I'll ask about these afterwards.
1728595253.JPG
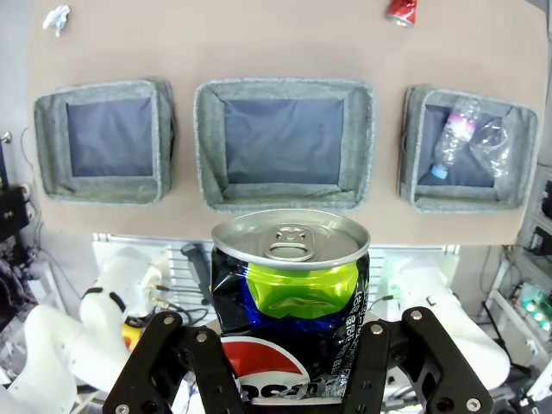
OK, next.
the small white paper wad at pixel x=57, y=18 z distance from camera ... 43.3 centimetres
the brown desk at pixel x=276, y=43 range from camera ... 49.7 centimetres
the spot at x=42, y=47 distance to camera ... 47.6 centimetres
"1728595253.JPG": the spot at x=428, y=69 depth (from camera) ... 50.4 centimetres
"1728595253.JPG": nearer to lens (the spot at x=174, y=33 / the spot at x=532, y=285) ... The spot at x=174, y=33
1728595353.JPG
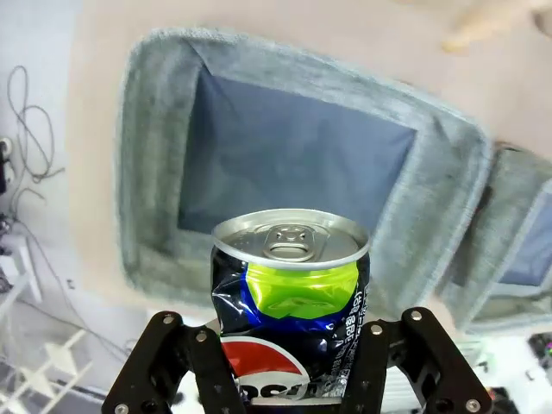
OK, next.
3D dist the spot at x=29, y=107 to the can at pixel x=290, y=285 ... 149.1 centimetres
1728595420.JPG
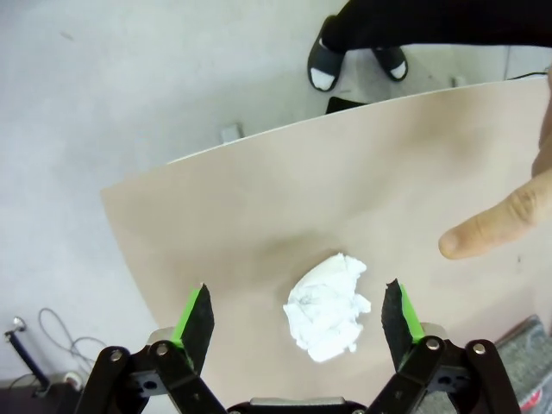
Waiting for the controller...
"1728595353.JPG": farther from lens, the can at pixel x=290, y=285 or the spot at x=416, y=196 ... The spot at x=416, y=196
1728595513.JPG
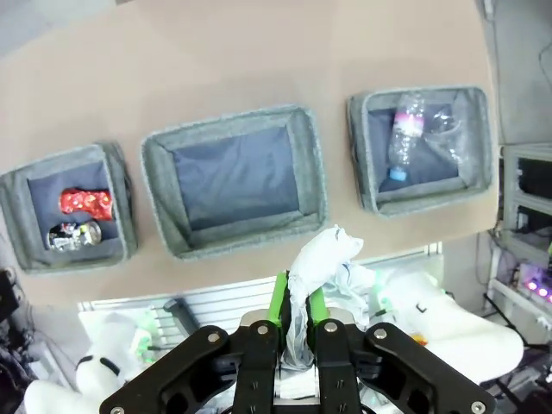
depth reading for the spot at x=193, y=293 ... 77.0 centimetres
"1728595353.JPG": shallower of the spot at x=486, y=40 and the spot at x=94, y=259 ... The spot at x=486, y=40
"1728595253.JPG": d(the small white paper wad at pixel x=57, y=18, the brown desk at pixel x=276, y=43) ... 46.7 centimetres
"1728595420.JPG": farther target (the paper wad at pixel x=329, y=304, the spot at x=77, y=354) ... The spot at x=77, y=354
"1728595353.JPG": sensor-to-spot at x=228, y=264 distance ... 10.5 centimetres
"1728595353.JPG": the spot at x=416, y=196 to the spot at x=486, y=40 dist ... 18.9 centimetres
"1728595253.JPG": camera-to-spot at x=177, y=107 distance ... 54.0 centimetres
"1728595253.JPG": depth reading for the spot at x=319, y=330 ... 10.5 centimetres
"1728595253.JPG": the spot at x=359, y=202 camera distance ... 53.0 centimetres
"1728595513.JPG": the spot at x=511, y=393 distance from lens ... 142.7 centimetres
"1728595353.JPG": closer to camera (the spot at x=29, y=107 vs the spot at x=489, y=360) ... The spot at x=489, y=360
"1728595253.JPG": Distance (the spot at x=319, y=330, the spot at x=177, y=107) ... 53.5 centimetres
